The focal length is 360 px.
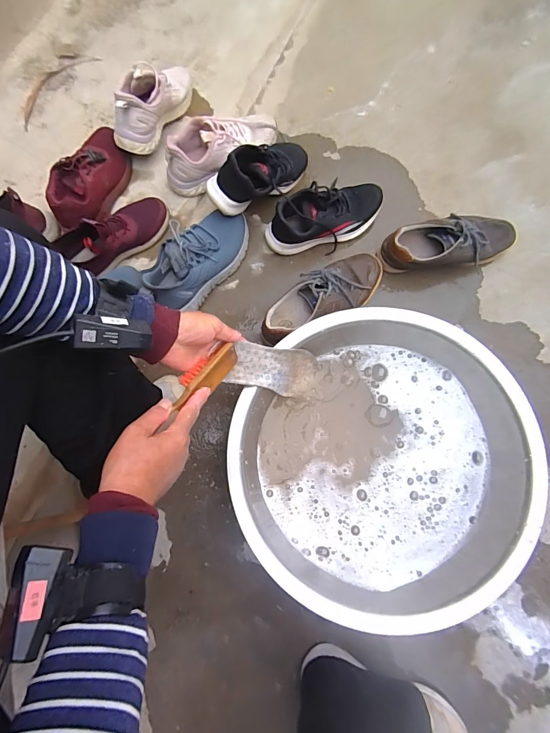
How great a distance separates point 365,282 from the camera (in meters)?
0.693

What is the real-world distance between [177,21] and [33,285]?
3.160 ft

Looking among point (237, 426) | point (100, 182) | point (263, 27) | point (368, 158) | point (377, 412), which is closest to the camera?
point (237, 426)

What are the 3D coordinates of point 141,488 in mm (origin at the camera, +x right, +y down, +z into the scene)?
(-125, 114, 338)

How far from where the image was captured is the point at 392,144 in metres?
0.819

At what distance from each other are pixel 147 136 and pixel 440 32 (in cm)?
75.6

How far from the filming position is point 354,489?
60.1cm

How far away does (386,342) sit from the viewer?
64.6cm

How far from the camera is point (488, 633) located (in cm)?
59.4

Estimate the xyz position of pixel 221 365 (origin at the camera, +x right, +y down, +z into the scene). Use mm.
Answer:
(-70, -2, 473)

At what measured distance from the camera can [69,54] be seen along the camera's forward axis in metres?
0.858

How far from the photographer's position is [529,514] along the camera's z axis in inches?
20.30

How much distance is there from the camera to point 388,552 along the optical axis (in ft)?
1.873

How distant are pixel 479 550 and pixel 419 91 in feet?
3.179

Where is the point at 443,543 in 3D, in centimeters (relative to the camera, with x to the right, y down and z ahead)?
(26.9, 28.3, 57.9)

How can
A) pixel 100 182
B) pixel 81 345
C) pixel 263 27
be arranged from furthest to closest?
pixel 263 27, pixel 100 182, pixel 81 345

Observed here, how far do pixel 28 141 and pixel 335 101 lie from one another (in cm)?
69.5

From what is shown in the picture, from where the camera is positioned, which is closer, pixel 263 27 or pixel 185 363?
pixel 185 363

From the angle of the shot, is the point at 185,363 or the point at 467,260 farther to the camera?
the point at 467,260

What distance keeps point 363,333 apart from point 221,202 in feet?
1.170

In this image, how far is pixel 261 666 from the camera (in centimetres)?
58.0

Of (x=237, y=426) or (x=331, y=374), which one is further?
(x=331, y=374)

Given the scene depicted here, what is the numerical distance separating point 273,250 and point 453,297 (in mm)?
385
